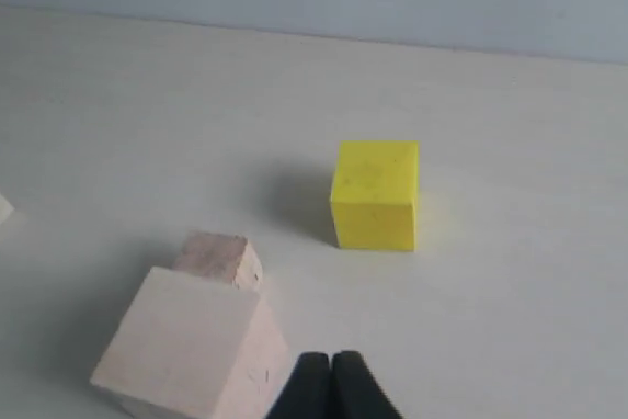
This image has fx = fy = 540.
distance from fingertips to the brownish grained cube at [218, 260]? Answer: roughly 11.0 in
how far is the large pale wood cube at [185, 349] in front of gripper along the direction its pointing Answer: roughly 6.9 in
Give me the side offset to the bright yellow cube at [377, 194], measured from the fingertips. Answer: right by 1.6 in
Where does the large pale wood cube at [185, 349] sit, left or right, with respect to the gripper? Answer: left
